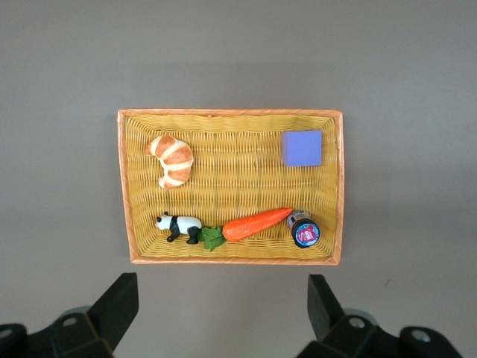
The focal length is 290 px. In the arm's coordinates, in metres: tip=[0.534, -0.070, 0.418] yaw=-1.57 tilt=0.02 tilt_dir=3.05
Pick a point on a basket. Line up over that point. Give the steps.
Basket: at (239, 179)
Where the gripper would land: (236, 190)
Error right in the picture ~ 0.007 m
Error up in the picture ~ 0.022 m
Picture right, in the arm's axes = (cos(yaw), sin(yaw)) = (cos(-1.57), sin(-1.57)) = (0.001, -1.000)
Picture up, in the arm's axes = (-sin(yaw), cos(yaw)) = (1.000, 0.001)
Move = error right * picture right + error up * picture up = 0.007 * (0.001, -1.000) + 0.022 * (1.000, 0.001) = (0.022, -0.007) m
Target = tip + move = (0.534, -0.070) + (0.022, -0.007) = (0.556, -0.077) m
Distance to move = sqrt(0.022**2 + (-0.007)**2) = 0.023 m
Lined up before the move (within 0.02 m)? 0.023 >= 0.02, so no
